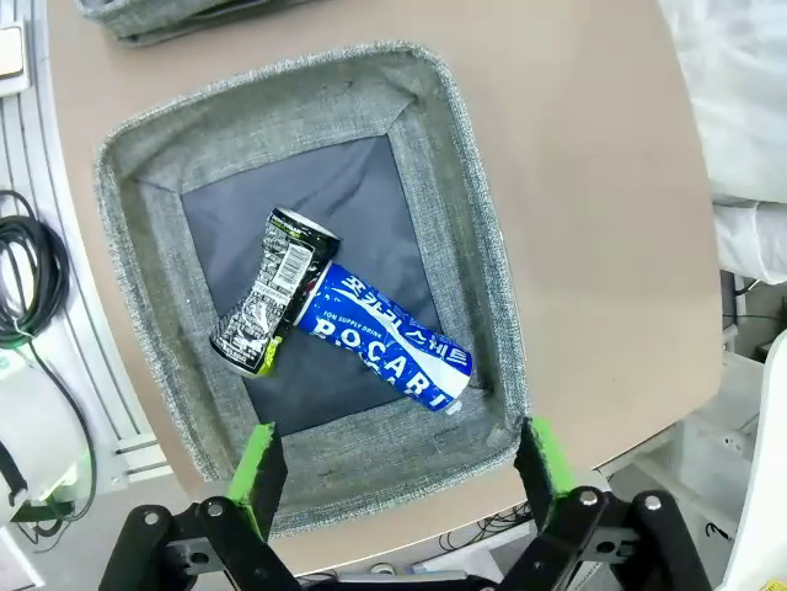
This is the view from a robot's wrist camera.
would the blue can near (x=346, y=313) be more than 1.3 inches across
Yes.

Check the length of the blue can near (x=346, y=313). In inches, please. Round it.
5 inches.

Tell me how far into the scene the blue can near (x=346, y=313) sits, measured from the camera. In inches, please. Round it.
11 inches.

